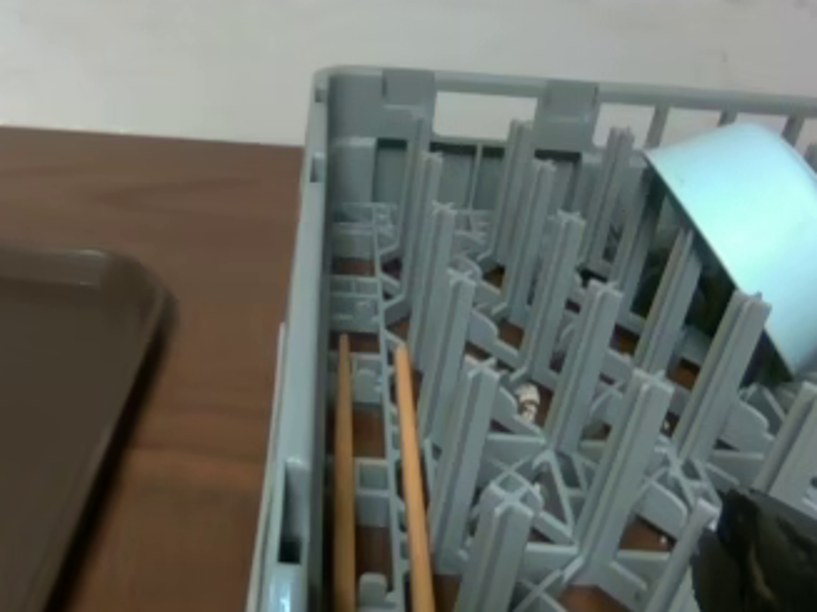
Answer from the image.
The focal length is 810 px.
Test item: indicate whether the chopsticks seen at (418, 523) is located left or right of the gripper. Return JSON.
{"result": "right"}

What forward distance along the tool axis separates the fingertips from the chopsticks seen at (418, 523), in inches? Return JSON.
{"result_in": 5.9}

